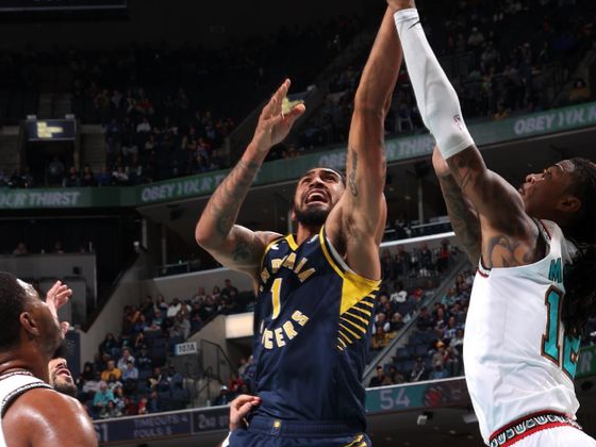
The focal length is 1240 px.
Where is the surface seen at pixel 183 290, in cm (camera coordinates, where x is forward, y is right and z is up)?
(3641, -336, -195)

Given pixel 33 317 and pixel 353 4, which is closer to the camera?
pixel 33 317

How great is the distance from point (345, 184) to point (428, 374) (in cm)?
2036

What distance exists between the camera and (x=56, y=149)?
39249 millimetres

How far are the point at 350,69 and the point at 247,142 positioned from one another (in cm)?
392

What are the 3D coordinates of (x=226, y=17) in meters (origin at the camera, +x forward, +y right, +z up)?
(43.08, -2.48, 7.12)

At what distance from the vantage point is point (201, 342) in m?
32.0

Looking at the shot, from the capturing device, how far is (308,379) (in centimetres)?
568

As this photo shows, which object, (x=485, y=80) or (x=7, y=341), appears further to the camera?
(x=485, y=80)

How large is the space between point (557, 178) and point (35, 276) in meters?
31.6

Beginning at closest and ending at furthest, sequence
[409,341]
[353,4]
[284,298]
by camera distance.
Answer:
[284,298] → [409,341] → [353,4]

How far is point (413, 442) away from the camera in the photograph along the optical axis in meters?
31.4

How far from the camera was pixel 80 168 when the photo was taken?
128ft

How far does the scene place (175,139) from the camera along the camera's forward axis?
3897 cm

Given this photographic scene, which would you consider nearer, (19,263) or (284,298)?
(284,298)

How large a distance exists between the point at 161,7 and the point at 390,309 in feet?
60.3

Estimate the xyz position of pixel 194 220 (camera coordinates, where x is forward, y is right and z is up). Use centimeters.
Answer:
(3824, -320, 8)

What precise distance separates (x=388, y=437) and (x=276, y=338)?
25.4 m

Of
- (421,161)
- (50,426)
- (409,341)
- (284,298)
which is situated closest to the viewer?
(50,426)

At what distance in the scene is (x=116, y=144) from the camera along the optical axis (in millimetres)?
38798

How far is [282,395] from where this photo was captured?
5703 mm

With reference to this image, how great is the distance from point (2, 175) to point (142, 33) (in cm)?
853

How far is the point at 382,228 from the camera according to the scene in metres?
5.88
